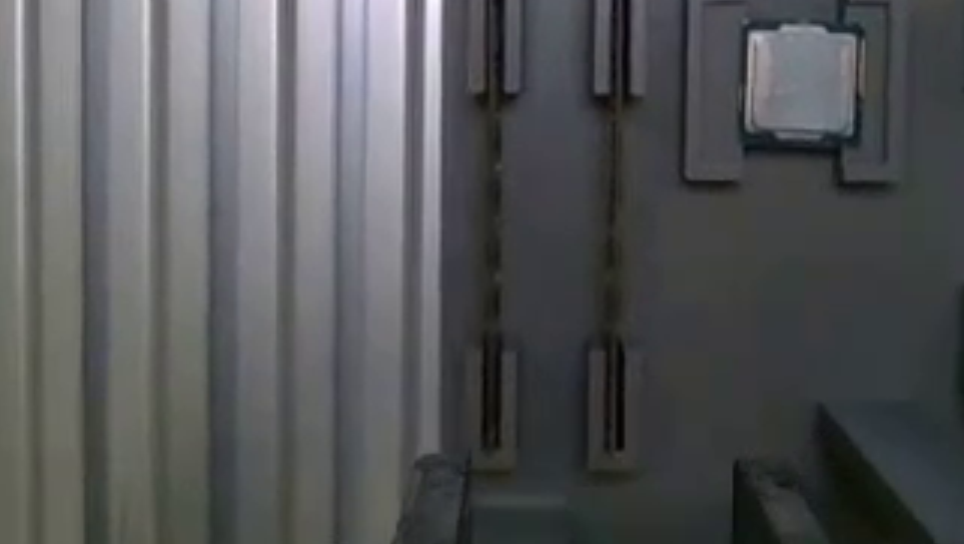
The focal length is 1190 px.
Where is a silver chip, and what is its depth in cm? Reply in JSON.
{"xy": [800, 67], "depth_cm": 34.7}
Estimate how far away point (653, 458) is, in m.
0.365
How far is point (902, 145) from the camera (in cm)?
35.2
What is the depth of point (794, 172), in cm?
36.0
